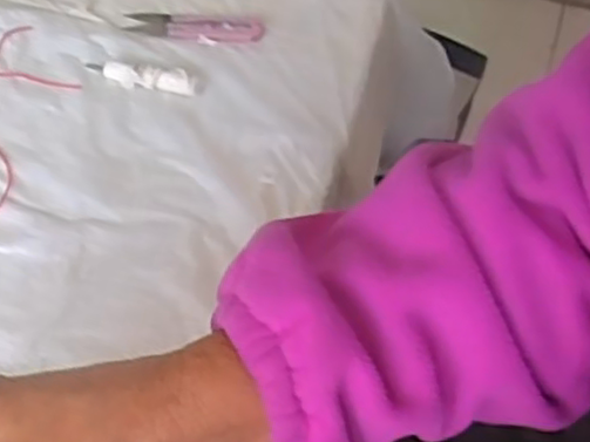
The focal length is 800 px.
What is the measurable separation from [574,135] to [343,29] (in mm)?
298

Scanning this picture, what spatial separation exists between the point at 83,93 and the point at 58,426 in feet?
1.040

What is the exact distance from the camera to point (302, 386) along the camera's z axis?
0.302 m

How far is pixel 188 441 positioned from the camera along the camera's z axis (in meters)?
0.300

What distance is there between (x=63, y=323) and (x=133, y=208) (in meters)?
0.086

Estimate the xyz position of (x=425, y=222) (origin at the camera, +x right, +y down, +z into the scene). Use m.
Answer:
(0.050, 0.001, 0.323)

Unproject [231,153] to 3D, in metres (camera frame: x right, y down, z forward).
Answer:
(-0.043, -0.045, 0.524)

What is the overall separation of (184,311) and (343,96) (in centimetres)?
19.9

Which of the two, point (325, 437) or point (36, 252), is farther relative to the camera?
point (36, 252)

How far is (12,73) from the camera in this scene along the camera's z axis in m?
0.552

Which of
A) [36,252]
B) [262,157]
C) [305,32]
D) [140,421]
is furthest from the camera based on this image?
[305,32]

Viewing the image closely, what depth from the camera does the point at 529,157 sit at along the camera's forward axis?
330 millimetres

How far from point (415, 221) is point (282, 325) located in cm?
7.0

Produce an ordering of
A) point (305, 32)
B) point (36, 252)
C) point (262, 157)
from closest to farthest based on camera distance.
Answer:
point (36, 252) → point (262, 157) → point (305, 32)

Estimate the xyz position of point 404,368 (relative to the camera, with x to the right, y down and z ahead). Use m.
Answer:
(0.040, 0.056, 0.309)

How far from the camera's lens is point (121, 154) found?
1.696 ft

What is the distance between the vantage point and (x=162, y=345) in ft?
1.465

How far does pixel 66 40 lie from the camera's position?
57.3 centimetres

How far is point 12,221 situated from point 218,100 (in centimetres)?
16.4

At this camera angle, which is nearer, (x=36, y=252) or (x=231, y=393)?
(x=231, y=393)

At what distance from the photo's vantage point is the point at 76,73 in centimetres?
55.5

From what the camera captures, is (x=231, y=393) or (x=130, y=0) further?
(x=130, y=0)

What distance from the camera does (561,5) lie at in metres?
1.356
